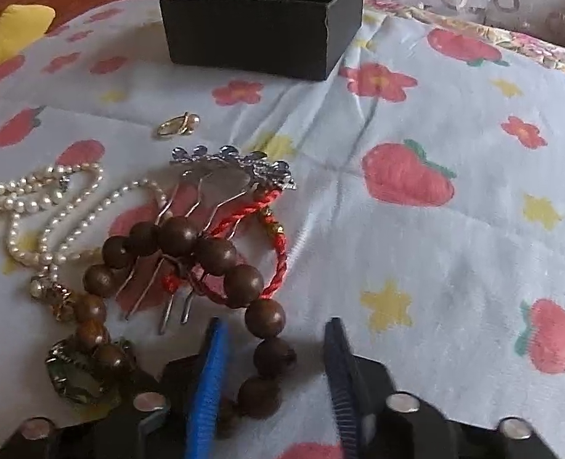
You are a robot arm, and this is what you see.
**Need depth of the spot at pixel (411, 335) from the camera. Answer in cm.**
Approximately 12.8 centimeters.

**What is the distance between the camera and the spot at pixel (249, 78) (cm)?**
Close to 25.0 centimeters.

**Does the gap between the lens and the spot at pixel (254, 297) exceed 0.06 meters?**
yep

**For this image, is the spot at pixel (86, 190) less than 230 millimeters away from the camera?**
yep

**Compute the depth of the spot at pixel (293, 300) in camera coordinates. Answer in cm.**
I'd say 13.9 centimeters.

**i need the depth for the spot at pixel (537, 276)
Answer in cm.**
Close to 14.1 centimeters.

